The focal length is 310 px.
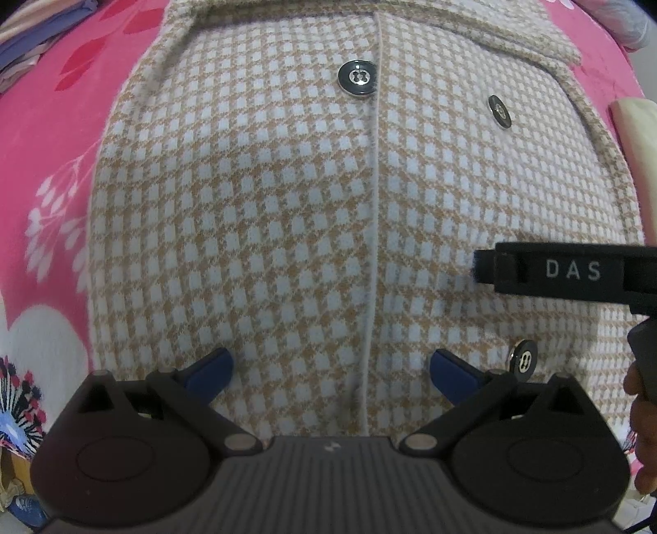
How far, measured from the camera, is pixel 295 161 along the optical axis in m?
0.17

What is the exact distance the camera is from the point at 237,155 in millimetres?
167

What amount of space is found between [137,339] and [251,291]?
7.9cm

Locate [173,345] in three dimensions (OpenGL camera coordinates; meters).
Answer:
(-0.094, -0.041, -0.161)

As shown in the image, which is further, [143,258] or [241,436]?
[143,258]

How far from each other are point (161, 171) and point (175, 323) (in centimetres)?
9.4

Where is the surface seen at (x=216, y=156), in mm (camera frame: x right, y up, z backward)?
(-69, 73, -165)

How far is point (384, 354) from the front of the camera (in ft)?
0.55

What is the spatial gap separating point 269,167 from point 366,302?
9.6 centimetres

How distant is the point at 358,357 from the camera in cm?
16.7

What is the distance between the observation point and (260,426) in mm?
162

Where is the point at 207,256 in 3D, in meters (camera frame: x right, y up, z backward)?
(-0.070, 0.012, -0.164)

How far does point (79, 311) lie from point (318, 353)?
0.17 m

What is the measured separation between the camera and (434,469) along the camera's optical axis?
2.04 inches

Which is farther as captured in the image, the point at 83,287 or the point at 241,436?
the point at 83,287

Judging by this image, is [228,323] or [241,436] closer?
[241,436]

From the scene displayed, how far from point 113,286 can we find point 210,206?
8.0cm

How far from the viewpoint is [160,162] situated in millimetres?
162

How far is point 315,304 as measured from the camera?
168mm

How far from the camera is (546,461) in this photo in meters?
0.04

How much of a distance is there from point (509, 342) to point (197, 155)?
9.35 inches
